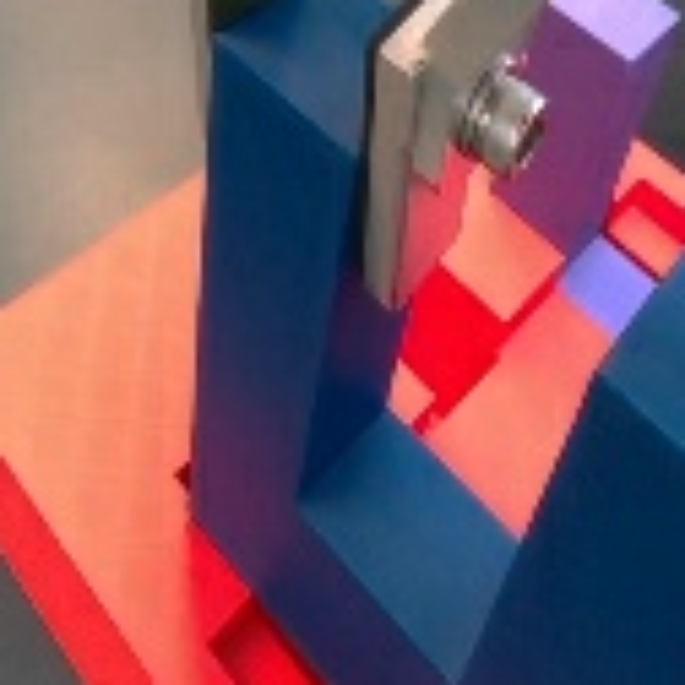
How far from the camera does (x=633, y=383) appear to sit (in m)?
0.109

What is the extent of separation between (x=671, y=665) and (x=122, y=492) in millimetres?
132

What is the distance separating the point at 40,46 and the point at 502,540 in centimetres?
29.7

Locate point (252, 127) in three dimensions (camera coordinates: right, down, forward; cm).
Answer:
(-1.4, -2.6, 13.5)

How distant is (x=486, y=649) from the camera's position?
148 millimetres

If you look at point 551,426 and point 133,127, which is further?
point 133,127

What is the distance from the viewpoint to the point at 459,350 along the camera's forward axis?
0.907ft

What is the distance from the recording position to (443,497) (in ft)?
0.582

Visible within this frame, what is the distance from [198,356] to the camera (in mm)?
172

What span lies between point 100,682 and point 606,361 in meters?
0.159

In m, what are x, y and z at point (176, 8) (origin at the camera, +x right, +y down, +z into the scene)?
(-0.081, -0.123, 0.411)

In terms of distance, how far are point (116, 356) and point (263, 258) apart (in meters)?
0.095

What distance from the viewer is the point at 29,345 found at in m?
0.224

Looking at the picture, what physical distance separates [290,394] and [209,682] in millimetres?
60

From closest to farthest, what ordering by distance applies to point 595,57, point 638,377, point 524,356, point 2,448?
point 638,377 < point 2,448 < point 595,57 < point 524,356

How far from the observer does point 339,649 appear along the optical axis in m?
0.176

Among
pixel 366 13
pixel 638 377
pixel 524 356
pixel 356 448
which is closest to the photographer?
pixel 638 377

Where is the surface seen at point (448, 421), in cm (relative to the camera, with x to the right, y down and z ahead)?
(3.0, 1.7, 24.7)

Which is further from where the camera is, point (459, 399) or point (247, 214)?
point (459, 399)

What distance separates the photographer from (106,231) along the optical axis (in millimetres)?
326

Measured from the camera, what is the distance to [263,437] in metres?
0.167

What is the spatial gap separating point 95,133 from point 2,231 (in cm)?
5.7

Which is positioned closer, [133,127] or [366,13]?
[366,13]
